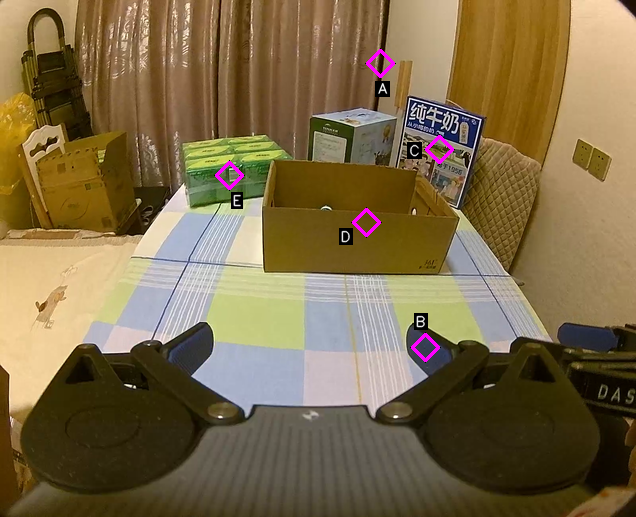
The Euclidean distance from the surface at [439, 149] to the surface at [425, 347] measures 30 inches.
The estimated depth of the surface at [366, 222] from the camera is 18 inches.
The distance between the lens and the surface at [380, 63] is 53 inches.
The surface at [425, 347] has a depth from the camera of 4 inches.
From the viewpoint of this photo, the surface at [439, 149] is 29 inches away.
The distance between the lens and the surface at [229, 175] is 26 inches.
